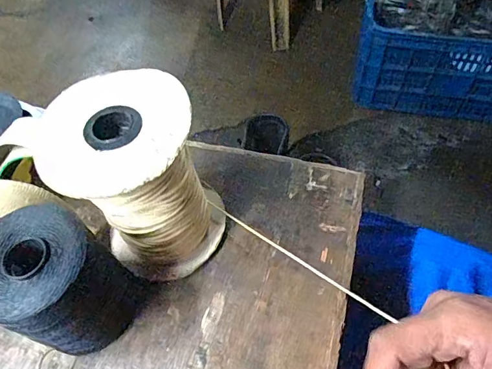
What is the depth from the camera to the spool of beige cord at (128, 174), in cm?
32.7
